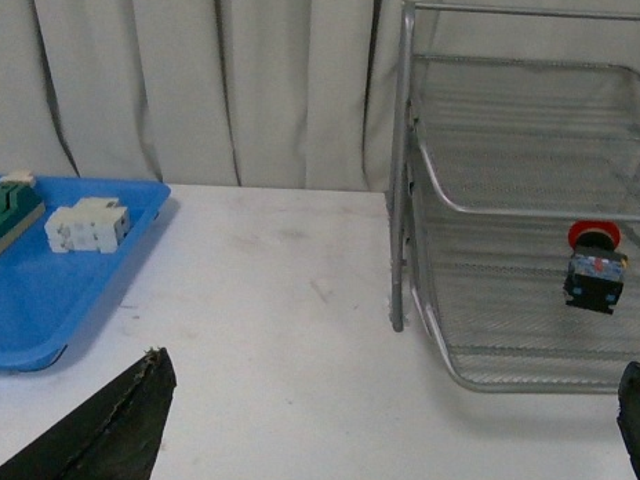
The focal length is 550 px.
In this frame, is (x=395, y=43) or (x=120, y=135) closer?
(x=395, y=43)

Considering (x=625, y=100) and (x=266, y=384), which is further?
(x=625, y=100)

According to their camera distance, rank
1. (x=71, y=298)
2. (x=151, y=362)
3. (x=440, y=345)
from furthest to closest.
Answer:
(x=71, y=298), (x=440, y=345), (x=151, y=362)

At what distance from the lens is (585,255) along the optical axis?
39.7 cm

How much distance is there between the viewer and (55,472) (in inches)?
2.74

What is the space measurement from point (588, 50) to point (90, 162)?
0.630m

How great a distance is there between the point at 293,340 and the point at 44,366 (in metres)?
0.203

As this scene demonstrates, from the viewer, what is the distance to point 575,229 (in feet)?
1.479

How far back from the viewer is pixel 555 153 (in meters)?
0.683

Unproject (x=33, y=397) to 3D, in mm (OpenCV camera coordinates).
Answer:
(-222, 123, 431)

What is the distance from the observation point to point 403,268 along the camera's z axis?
541mm

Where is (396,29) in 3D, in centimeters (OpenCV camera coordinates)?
(8.6, -23.4, 61.0)

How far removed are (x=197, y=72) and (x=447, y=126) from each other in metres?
0.306

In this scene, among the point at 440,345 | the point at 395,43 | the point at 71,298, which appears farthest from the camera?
the point at 395,43

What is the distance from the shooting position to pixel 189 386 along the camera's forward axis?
0.442 m

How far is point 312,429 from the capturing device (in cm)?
40.5

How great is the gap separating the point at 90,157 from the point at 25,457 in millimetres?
719

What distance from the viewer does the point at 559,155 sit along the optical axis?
2.241 ft

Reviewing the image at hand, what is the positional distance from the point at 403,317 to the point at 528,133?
316mm

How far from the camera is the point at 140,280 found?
0.565m

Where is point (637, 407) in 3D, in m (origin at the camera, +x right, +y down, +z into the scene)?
(0.054, 0.029, 0.091)

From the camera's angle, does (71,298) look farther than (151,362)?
Yes

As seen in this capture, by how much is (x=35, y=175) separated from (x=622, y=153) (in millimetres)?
746
